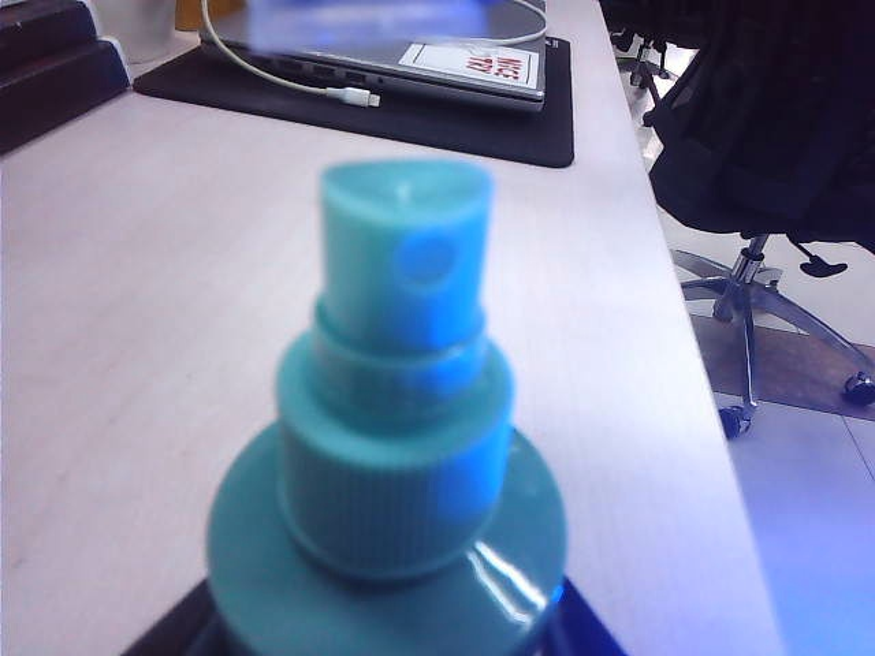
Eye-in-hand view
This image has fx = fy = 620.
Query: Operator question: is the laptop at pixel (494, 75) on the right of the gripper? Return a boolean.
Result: true
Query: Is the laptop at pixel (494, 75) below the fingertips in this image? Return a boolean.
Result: false
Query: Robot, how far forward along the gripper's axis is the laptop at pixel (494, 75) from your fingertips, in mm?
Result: approximately 349 mm
